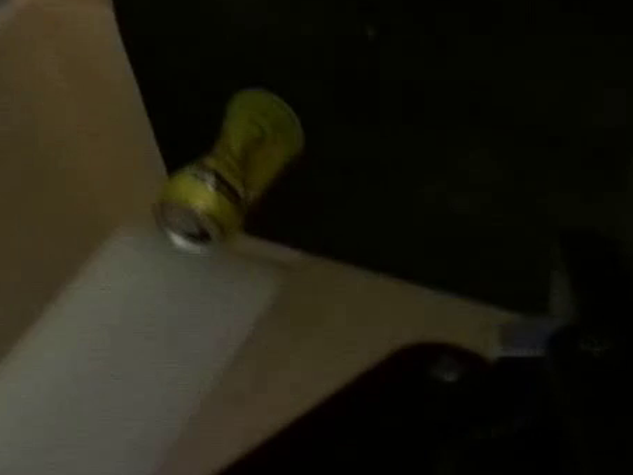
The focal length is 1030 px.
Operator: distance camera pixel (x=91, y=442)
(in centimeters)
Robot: I'd say 86.6 centimeters.
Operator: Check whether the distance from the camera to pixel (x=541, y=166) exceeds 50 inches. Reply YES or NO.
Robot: NO
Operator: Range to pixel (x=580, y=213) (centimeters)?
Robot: I'd say 71.6 centimeters.
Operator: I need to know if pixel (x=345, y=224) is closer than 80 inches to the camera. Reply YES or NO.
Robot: YES
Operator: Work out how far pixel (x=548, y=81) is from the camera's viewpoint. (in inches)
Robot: Estimated at 25.4 inches.
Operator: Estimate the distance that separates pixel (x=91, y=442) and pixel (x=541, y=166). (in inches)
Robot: The distance is about 16.8 inches.
